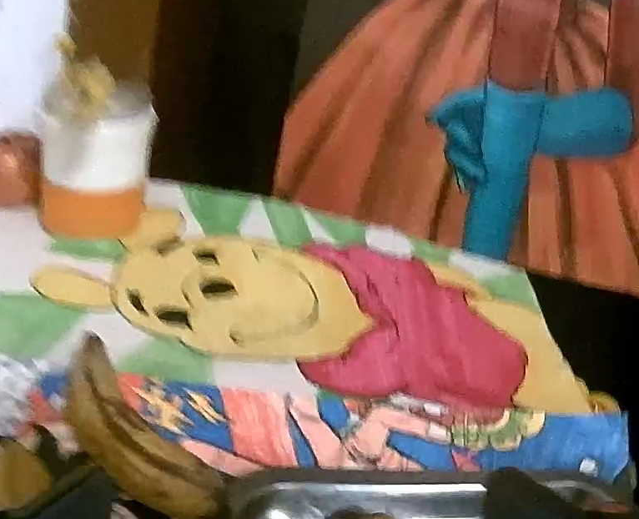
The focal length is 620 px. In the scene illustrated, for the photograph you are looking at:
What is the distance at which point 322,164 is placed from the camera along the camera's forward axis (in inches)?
28.87

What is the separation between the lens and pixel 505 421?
0.989 ft

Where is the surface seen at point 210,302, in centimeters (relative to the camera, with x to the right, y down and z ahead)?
(-7.0, 2.7, 39.5)

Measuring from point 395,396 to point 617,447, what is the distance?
0.412ft

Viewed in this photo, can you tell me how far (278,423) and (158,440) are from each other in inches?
2.64

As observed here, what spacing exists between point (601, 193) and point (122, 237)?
0.576 meters

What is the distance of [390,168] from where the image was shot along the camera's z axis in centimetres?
72.9

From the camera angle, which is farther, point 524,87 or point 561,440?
point 524,87

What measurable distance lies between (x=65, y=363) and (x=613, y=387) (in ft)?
2.658

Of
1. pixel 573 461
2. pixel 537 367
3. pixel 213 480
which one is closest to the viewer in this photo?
pixel 213 480

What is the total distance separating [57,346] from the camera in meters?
0.320

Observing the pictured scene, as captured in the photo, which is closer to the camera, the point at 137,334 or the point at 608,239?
the point at 137,334

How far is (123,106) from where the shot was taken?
15.96 inches

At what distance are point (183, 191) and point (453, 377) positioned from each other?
280 mm

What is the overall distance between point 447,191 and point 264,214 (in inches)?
12.25

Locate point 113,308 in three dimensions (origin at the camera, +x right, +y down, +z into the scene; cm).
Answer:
(-12.6, 2.9, 36.5)

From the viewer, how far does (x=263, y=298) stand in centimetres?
40.7

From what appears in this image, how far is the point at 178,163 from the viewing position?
0.639 meters

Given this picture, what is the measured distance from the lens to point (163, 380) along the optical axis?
0.995ft

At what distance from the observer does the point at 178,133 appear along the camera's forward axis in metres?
0.607

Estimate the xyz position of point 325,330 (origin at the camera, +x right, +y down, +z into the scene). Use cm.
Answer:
(0.4, 4.4, 38.5)

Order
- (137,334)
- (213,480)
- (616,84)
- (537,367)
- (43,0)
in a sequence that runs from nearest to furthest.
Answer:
(213,480) < (137,334) < (537,367) < (43,0) < (616,84)

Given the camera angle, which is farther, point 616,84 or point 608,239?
point 608,239
